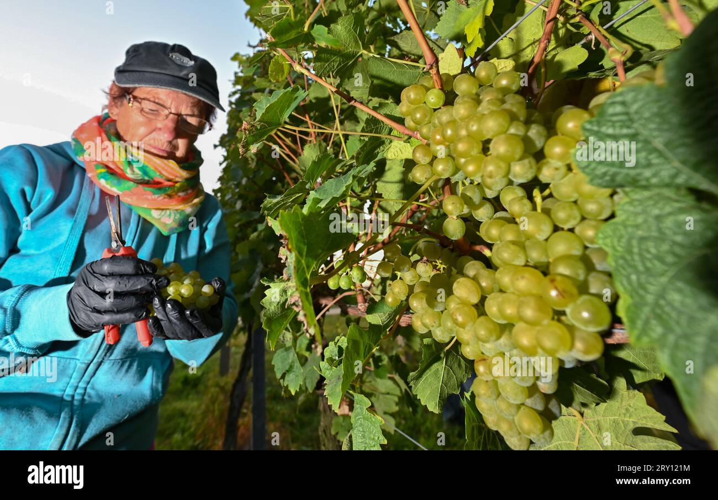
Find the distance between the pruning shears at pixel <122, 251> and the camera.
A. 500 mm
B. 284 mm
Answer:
A.
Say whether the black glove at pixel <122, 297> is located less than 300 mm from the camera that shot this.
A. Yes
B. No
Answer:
B.
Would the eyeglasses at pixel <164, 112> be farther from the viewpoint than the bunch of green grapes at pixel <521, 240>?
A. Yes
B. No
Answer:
A.
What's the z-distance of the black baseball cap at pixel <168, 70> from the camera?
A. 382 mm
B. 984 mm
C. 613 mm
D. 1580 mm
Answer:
C.
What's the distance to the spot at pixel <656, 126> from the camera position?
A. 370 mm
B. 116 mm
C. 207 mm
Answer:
C.
